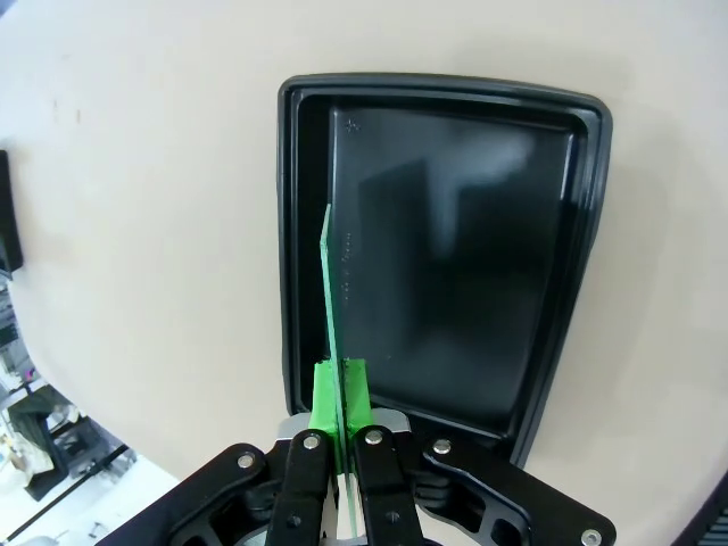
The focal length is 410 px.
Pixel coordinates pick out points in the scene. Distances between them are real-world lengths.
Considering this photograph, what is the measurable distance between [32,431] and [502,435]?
113.30 inches

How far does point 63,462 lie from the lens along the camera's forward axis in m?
2.051

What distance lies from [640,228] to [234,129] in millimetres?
219

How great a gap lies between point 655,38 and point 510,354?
0.167 metres

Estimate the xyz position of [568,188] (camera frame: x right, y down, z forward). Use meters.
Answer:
(0.086, -0.040, 0.158)

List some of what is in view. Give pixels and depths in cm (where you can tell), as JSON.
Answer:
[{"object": "BCB", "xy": [329, 287]}, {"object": "tray", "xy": [466, 251], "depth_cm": 18.9}]

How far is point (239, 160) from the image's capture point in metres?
0.226

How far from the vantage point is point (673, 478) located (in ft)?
0.581

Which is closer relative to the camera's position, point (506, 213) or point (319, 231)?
point (506, 213)

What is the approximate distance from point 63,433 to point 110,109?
3.169 metres

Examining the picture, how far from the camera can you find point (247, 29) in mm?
195

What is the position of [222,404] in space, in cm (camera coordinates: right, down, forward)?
(-11.7, 10.0, 31.2)

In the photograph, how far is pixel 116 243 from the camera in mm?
306

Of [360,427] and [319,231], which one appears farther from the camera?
[319,231]

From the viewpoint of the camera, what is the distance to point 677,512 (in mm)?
181

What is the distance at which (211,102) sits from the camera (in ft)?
0.725

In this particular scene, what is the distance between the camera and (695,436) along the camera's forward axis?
165mm

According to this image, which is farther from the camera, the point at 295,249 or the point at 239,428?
the point at 239,428
